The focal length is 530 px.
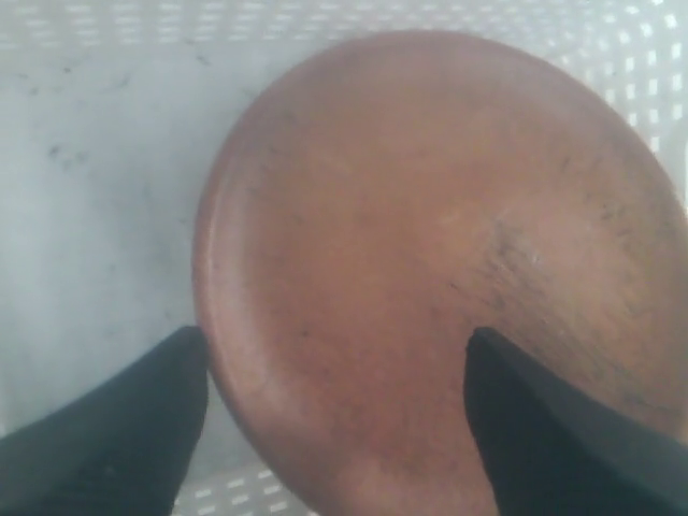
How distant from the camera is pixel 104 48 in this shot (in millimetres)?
145

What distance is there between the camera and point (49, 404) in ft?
0.477

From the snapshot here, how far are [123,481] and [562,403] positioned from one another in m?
0.067

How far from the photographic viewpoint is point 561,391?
8.8cm

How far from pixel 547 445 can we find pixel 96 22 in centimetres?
14.4

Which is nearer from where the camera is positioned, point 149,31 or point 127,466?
point 127,466

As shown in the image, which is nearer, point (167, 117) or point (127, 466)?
point (127, 466)

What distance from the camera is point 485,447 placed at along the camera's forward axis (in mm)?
107

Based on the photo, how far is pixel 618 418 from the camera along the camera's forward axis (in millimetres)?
81

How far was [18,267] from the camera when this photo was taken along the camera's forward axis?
141 millimetres

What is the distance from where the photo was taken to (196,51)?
155mm

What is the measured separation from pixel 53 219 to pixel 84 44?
4.8 cm

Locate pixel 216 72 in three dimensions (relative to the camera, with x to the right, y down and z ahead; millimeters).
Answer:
(-37, -48, 158)

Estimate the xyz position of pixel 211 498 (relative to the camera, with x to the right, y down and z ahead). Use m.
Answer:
(-0.038, 0.077, 0.156)

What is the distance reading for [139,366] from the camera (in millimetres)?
94

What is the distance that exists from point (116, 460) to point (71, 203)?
0.306ft

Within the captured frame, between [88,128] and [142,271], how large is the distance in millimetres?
42

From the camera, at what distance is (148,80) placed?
5.95 inches

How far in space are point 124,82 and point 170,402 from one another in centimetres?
9.5

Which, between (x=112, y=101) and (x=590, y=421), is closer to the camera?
(x=590, y=421)

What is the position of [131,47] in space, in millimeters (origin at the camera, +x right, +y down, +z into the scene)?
(-58, -52, 148)
